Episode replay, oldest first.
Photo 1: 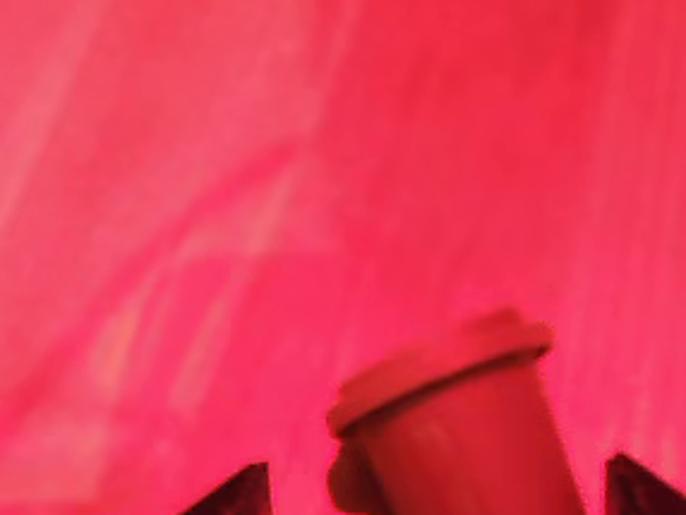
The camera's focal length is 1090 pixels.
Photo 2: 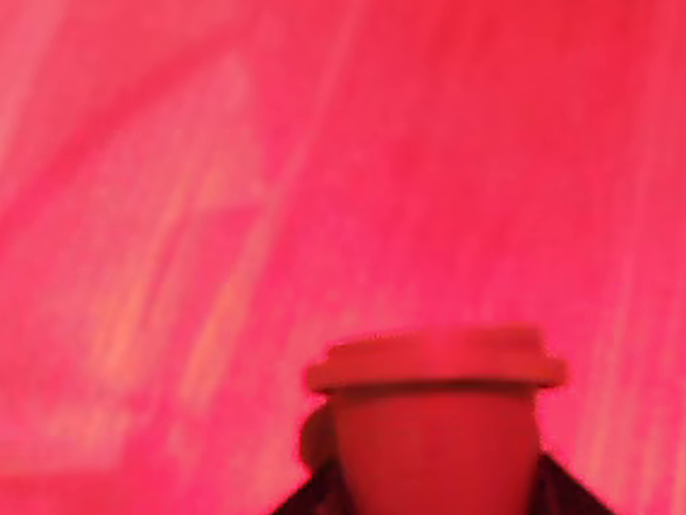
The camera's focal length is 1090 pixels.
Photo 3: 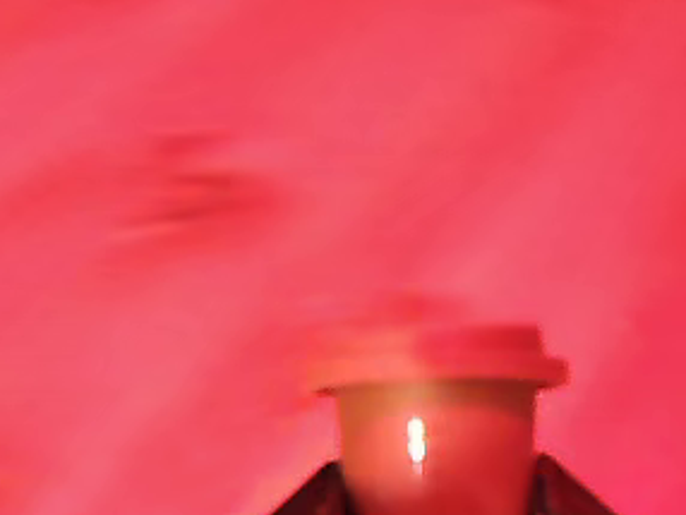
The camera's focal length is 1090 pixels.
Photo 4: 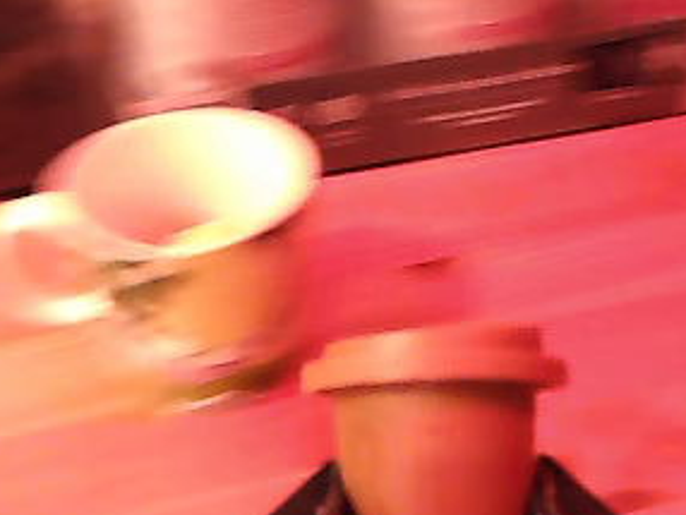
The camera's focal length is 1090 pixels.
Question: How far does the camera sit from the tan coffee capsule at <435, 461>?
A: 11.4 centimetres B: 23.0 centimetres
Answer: A: 11.4 centimetres

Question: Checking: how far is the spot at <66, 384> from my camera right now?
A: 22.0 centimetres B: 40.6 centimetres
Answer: B: 40.6 centimetres

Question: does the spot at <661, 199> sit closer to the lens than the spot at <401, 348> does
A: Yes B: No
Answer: B: No

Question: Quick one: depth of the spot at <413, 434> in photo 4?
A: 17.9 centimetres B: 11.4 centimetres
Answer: B: 11.4 centimetres

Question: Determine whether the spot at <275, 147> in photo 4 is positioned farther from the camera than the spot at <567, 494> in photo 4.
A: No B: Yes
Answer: B: Yes

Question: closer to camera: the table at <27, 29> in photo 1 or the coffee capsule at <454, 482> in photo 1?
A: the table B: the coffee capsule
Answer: B: the coffee capsule

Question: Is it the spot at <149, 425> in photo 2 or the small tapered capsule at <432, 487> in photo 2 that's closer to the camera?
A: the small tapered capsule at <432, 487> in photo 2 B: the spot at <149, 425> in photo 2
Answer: A: the small tapered capsule at <432, 487> in photo 2

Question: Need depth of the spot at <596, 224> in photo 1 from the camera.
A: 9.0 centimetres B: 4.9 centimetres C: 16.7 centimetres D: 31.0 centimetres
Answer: C: 16.7 centimetres

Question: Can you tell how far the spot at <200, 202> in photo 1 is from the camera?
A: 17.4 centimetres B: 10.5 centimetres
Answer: A: 17.4 centimetres

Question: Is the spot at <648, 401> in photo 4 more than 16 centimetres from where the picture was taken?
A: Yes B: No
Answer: A: Yes

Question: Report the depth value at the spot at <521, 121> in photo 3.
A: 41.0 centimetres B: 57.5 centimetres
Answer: A: 41.0 centimetres

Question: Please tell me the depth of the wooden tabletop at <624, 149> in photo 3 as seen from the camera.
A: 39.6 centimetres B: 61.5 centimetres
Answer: A: 39.6 centimetres

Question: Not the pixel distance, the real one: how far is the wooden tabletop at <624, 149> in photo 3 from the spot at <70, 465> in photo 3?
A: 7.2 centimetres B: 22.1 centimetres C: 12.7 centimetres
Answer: B: 22.1 centimetres

